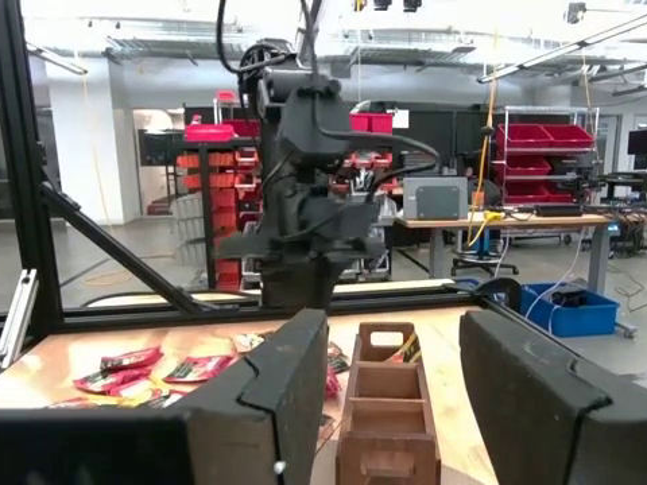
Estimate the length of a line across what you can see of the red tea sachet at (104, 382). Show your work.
True size: about 7.2 cm
Edge pixels: (74, 384), (136, 380)
Apparent size = sqrt((136 - 74)^2 + (384 - 380)^2) = 62 px
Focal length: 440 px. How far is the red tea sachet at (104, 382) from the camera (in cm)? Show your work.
Depth = focal length * true size / apparent size = 440 * 7.2 / 62 = 51.1 cm
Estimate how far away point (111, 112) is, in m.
4.79
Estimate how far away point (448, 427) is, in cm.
44.9
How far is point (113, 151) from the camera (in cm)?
486.6
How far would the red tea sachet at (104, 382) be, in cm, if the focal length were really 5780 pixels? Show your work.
Depth = focal length * true size / apparent size = 5780 * 7.2 / 62 = 671.2 cm
